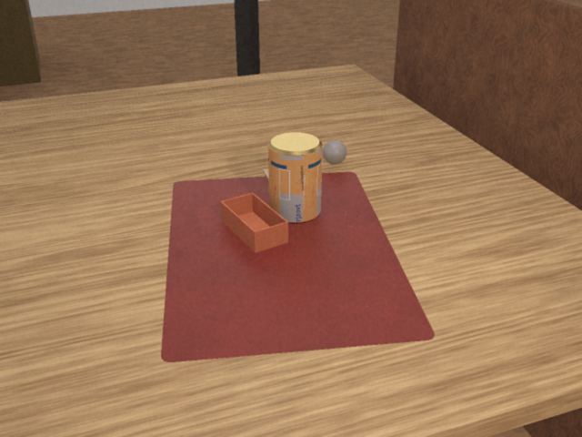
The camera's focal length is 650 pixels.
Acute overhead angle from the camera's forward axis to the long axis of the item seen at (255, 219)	31°
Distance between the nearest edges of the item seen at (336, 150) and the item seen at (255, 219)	19.1 centimeters
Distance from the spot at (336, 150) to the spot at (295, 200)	20.2 centimeters
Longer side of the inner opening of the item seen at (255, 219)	9.5 centimeters
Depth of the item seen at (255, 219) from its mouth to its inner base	2.9 centimeters
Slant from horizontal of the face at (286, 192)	90°
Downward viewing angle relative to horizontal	29°
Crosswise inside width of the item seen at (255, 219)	4.7 centimeters
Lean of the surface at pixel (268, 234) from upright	0°
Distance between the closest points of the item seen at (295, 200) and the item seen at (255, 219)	1.3 centimeters
